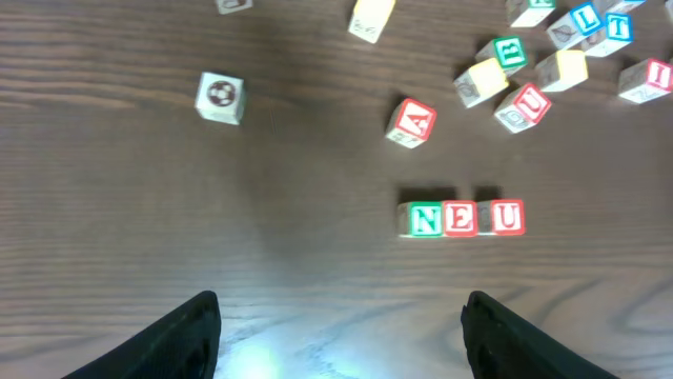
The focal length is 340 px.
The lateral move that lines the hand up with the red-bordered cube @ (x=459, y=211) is 10 centimeters to the right.
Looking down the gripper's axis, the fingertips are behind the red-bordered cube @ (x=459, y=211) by 18 centimeters.
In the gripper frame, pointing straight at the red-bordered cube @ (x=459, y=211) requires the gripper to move down.
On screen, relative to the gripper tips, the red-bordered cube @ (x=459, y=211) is higher.
